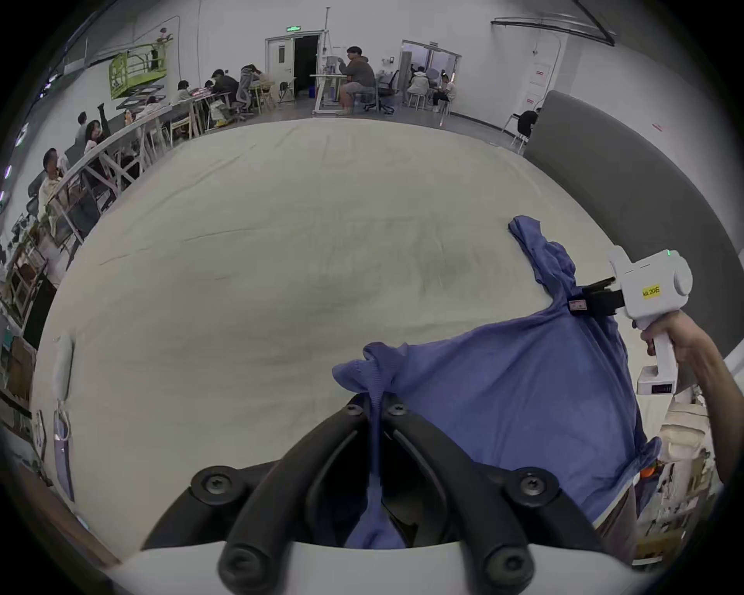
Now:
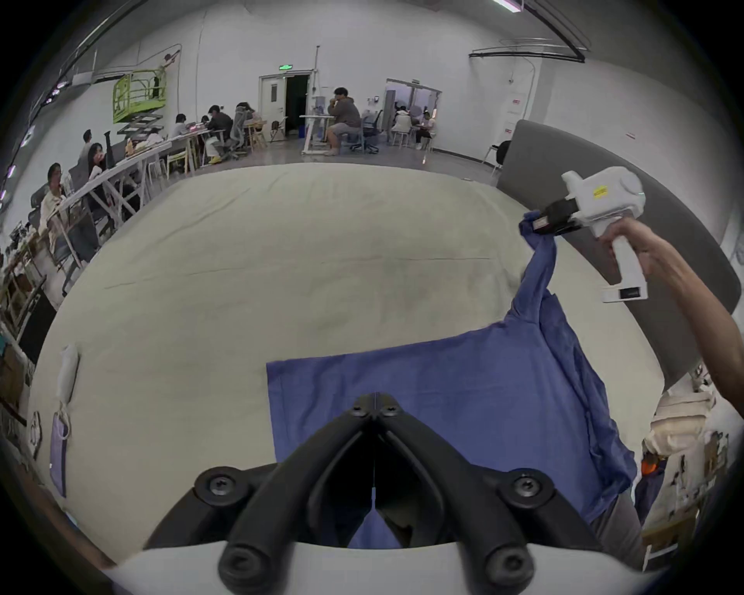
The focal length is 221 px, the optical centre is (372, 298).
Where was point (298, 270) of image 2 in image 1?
[314, 229]
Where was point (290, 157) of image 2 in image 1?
[300, 116]
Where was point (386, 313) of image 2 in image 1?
[422, 283]
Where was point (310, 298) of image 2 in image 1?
[330, 262]
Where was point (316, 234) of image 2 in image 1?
[335, 189]
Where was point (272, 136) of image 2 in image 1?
[281, 96]
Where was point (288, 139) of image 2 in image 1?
[297, 99]
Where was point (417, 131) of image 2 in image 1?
[434, 94]
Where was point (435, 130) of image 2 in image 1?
[453, 94]
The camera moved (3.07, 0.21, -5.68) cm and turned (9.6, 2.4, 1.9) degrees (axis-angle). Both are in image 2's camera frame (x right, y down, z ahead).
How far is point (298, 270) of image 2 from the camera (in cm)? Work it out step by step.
Match in image 1: (314, 229)
Lens distortion: small
Without the rotation = (314, 229) rotated by (-9.6, -2.4, -1.9) degrees = (305, 269)
Parallax in x = 305 - 298 = 7 px, too small to triangulate
Depth by eye: about 37.8 cm
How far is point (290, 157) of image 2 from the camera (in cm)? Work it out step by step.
Match in image 1: (300, 116)
Lens distortion: too large to triangulate
Depth by eye: about 324.7 cm
